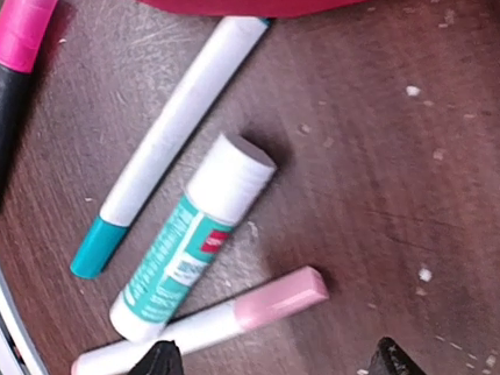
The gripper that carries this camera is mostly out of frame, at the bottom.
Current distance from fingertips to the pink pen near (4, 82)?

5.5 inches from the fingertips.

